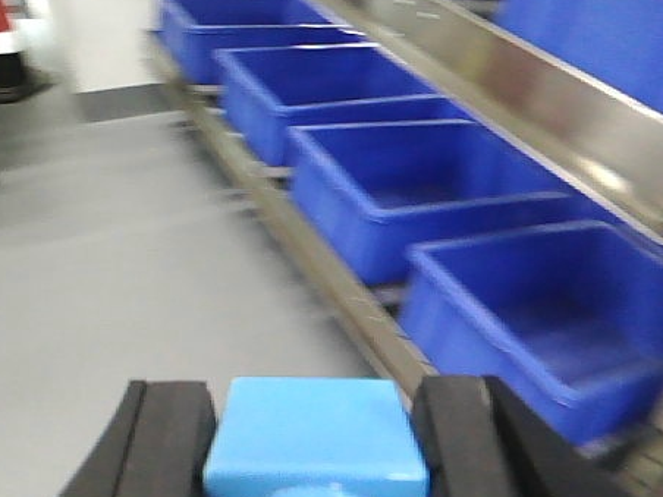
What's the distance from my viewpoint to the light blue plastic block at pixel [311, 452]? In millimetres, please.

104 millimetres.

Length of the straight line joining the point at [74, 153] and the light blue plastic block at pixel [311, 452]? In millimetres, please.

2368 millimetres.

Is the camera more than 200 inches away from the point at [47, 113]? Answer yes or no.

No.

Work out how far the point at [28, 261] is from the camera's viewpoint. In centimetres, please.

185.7 centimetres.

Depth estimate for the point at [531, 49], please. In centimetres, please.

82.9 centimetres.

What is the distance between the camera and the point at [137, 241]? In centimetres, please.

195.7 centimetres.

